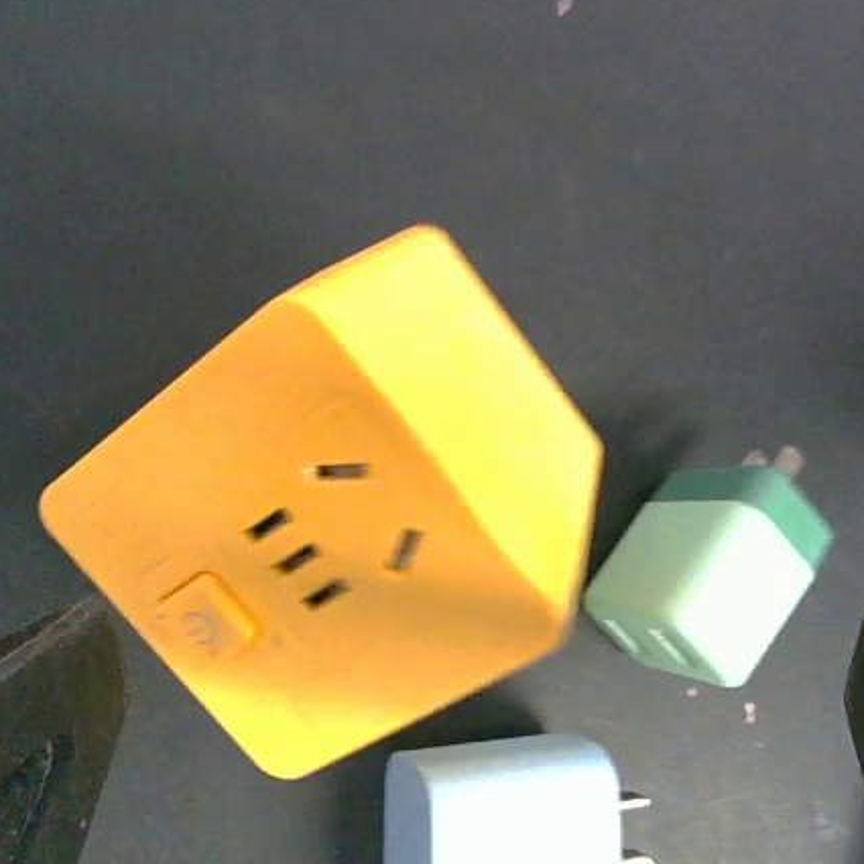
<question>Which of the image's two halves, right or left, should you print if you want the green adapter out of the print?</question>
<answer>left</answer>
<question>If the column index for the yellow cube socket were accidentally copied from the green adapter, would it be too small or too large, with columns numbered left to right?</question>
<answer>too large</answer>
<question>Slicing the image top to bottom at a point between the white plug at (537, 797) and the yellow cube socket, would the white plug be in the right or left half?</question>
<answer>right</answer>
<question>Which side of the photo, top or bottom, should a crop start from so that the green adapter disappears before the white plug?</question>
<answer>top</answer>
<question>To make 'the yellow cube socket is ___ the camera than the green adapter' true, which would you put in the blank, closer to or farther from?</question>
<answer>closer to</answer>
